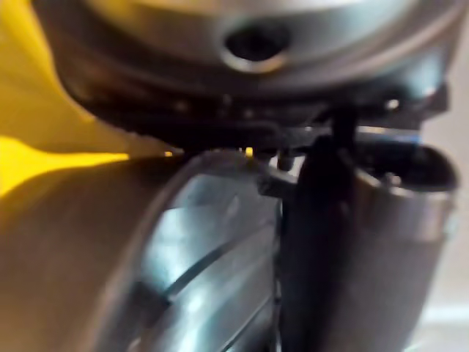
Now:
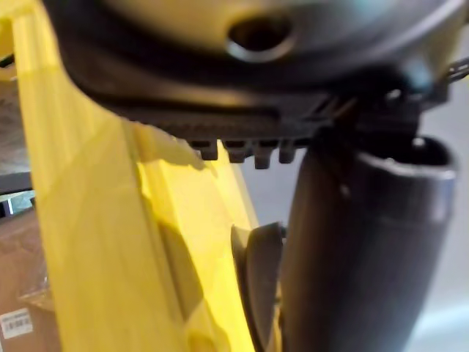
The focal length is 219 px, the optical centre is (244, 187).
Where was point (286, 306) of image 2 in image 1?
on the gripper
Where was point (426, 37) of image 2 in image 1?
on the gripper
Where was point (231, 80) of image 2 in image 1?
moved
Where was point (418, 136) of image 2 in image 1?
on the gripper
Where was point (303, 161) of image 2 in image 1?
on the gripper
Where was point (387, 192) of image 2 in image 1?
on the gripper
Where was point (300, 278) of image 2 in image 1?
on the gripper
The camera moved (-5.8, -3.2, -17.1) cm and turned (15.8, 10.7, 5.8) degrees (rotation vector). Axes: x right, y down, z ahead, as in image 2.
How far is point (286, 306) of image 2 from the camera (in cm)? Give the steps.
In image 1: it moves with the camera, so can't triangulate
Depth ≈ 7.2 cm
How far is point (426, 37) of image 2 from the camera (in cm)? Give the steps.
In image 1: it moves with the camera, so can't triangulate
Depth ≈ 4.1 cm
